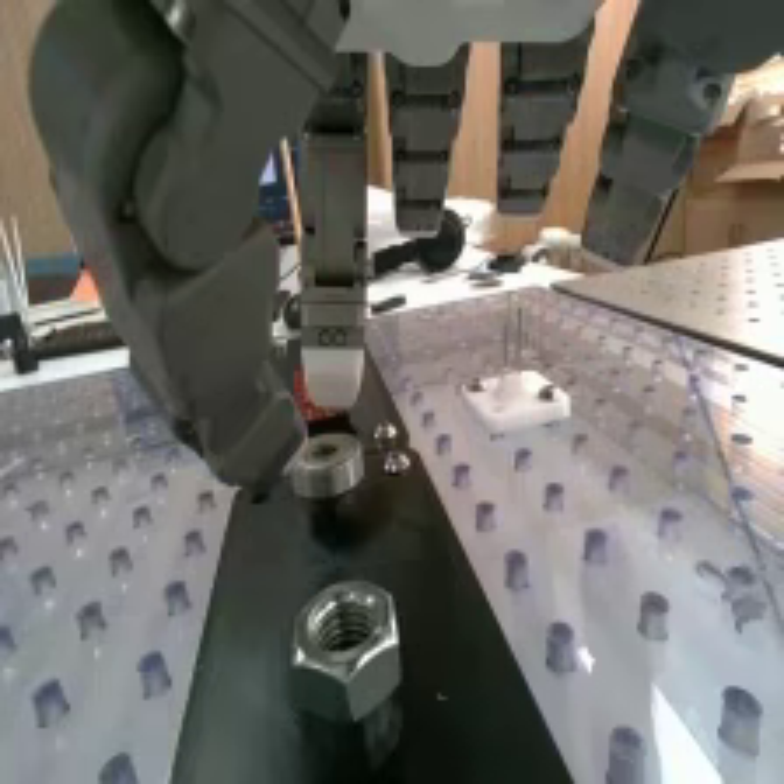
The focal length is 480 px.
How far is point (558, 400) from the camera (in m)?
0.206
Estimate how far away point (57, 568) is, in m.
0.162
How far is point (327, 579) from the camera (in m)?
0.127
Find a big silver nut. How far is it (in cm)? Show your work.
Location: (334, 666)
Opposite edges: (292, 651), (397, 651)
Size in pixels = 397 - 292 = 105 px
Real size ≈ 1.8 cm
Depth = focal length × real size / size in pixels = 480 × 1.8 / 105 = 8.2 cm
